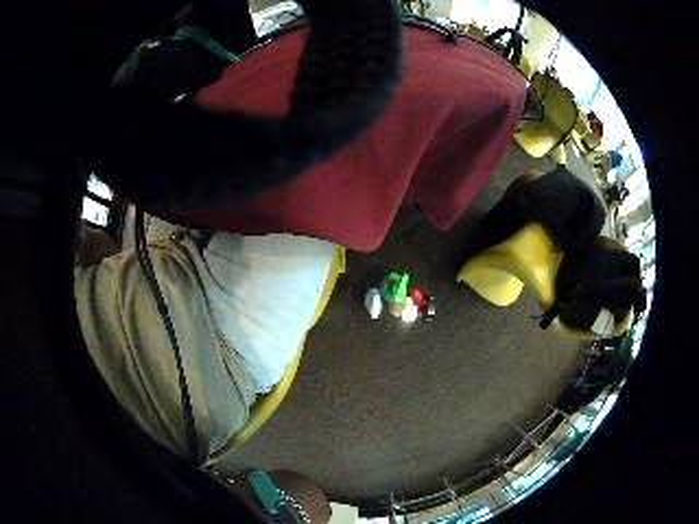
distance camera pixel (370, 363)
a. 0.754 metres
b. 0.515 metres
a.
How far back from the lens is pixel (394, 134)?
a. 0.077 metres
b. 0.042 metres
a.
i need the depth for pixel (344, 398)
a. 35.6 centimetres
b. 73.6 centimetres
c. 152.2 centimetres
b.
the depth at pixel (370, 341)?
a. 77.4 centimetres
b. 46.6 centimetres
a.
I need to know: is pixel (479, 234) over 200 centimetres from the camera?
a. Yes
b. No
b.
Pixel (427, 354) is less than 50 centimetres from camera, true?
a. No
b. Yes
a.
